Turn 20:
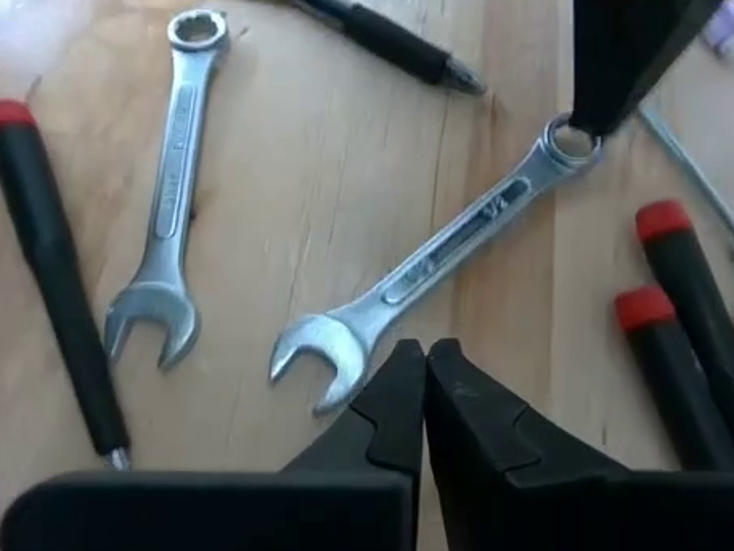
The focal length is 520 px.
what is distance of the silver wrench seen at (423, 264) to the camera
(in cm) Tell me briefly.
Roughly 15.3 centimeters from the viewpoint.
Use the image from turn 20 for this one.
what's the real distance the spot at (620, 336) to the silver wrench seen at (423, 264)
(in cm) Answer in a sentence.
That's roughly 6.1 centimeters.
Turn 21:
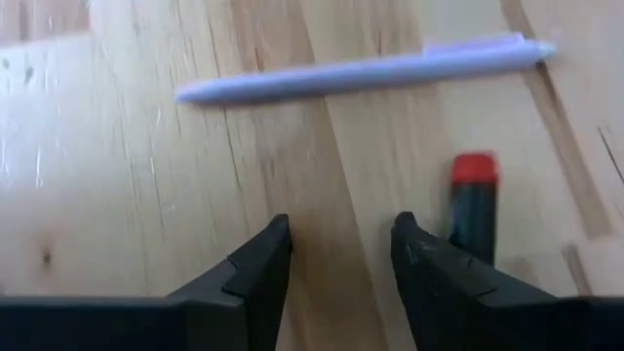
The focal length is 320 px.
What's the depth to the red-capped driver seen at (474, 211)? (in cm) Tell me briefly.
About 10.1 centimeters from the camera.
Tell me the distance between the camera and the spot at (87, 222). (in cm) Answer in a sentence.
It's roughly 11.2 centimeters from the lens.
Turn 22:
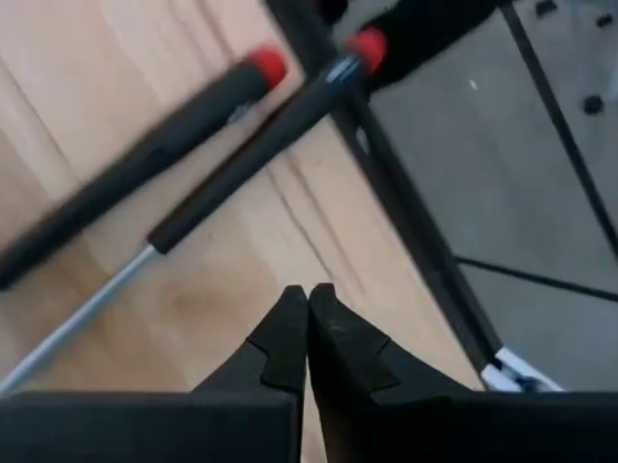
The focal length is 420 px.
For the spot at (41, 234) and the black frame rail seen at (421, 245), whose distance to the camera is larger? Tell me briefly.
The black frame rail seen at (421, 245).
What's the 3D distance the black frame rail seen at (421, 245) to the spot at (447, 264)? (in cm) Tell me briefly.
Around 1.7 centimeters, point to point.
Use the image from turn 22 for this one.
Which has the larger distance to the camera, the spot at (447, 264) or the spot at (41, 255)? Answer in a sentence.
I think the spot at (447, 264).
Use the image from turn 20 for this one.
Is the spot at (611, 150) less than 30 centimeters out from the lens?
Yes.
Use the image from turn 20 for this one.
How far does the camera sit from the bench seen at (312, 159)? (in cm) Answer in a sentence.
I'd say 16.8 centimeters.
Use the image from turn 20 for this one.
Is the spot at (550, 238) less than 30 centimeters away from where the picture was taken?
Yes.
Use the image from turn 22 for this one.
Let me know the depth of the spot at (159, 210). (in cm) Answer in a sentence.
Its depth is about 12.8 centimeters.
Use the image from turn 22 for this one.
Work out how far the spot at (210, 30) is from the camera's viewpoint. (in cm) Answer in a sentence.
That's 14.0 centimeters.
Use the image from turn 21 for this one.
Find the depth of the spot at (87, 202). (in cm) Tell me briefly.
About 11.3 centimeters from the camera.
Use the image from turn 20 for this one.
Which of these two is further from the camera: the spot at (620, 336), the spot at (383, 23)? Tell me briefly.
the spot at (383, 23)
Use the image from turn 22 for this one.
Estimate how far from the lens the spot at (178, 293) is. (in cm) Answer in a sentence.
I'd say 13.0 centimeters.
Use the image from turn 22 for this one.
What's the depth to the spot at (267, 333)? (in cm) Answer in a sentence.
The camera is 7.6 centimeters from the spot at (267, 333).
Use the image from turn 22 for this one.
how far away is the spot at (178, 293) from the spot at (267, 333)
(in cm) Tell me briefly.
Somewhere around 6.4 centimeters.
